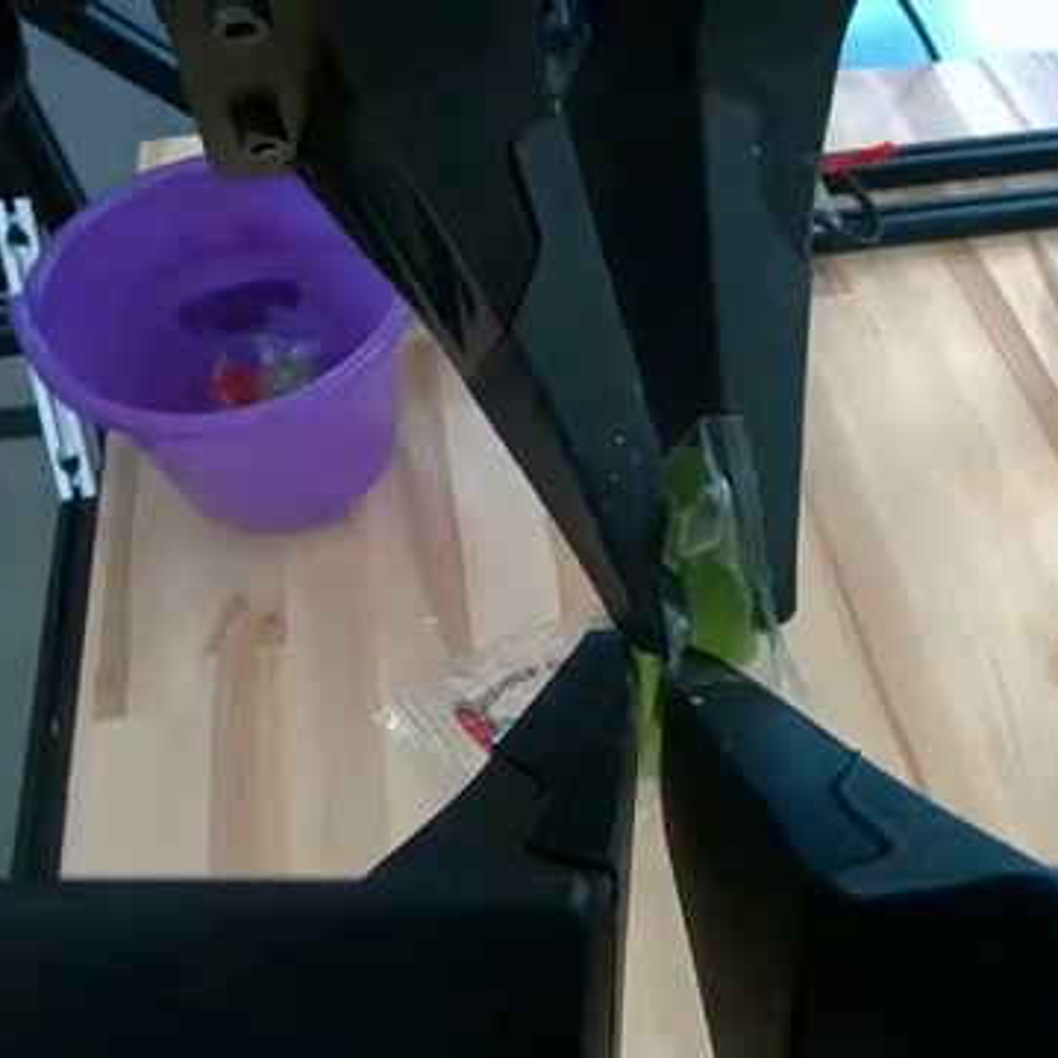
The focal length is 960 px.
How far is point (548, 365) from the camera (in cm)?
8.8
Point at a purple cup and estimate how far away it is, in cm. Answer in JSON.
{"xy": [204, 245], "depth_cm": 47.2}
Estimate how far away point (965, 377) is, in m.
0.552
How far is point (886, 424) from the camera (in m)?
0.534
